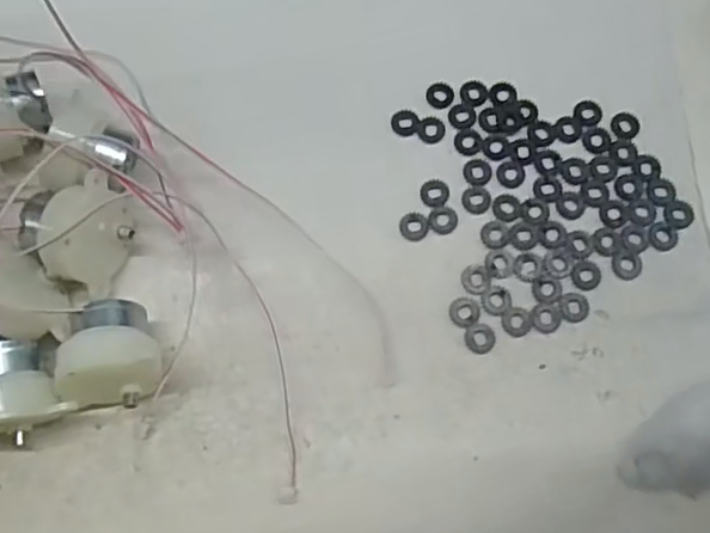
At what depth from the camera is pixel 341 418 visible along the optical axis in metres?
0.254

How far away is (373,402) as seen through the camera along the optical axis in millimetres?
254

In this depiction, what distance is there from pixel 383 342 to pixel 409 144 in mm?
75

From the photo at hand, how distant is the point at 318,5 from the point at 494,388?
16.3cm

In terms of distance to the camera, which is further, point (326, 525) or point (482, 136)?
point (482, 136)

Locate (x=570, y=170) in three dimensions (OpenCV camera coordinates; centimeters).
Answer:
(8.0, -3.6, 26.8)

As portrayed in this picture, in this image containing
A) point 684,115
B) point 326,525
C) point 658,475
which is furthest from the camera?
point 684,115

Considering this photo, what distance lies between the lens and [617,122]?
10.67 inches

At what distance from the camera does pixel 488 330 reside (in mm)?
257

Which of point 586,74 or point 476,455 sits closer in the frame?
point 476,455

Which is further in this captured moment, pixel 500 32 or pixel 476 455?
pixel 500 32

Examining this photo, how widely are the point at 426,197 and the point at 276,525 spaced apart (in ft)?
0.406

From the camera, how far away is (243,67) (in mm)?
285

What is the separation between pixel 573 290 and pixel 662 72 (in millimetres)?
95

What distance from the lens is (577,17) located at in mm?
282

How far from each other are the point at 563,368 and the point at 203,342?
12.6cm

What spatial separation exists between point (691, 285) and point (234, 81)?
18.5 centimetres

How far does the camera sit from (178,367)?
10.30 inches

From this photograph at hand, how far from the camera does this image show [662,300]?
0.257 metres

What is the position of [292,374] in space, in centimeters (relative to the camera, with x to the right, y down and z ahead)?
(-2.1, 3.7, 25.8)

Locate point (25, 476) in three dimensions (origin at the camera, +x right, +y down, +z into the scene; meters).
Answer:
(-0.110, 0.070, 0.256)

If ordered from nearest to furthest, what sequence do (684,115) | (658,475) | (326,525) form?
(658,475)
(326,525)
(684,115)

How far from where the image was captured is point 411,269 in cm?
26.5
